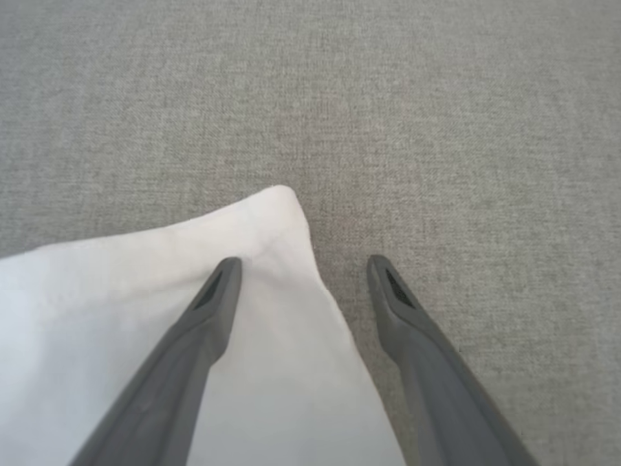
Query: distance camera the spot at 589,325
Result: Somewhere near 4.0 inches.
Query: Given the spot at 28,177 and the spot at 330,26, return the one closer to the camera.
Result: The spot at 28,177 is closest.
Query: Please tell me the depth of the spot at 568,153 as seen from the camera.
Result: It's 4.8 inches away.
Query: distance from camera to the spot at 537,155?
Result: 4.7 inches or so.
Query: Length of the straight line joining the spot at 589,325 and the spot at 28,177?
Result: I'd say 8.1 inches.
